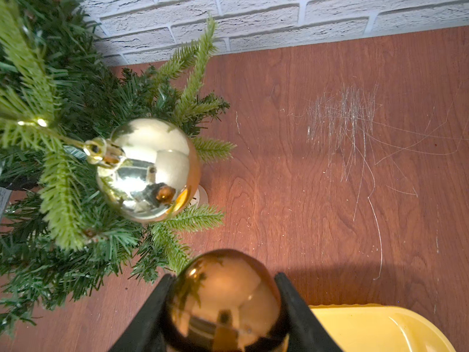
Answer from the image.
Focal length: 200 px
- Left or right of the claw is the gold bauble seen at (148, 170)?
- Left.
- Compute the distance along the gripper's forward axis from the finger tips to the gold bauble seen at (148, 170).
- Around 2.5 centimeters.
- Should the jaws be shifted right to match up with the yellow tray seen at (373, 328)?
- Yes.
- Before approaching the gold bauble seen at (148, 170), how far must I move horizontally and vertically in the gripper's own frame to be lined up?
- Left by 3.9 centimeters, up by 4.5 centimeters.
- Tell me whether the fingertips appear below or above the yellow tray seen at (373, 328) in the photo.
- Above.
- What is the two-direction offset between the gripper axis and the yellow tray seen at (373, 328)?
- Right by 20.3 centimeters, down by 21.3 centimeters.
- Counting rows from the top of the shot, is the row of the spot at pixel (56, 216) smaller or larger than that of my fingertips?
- Smaller.
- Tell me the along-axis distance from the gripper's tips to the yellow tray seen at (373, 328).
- Around 9.4 centimeters.
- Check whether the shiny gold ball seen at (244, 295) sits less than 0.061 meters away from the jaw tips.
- Yes.
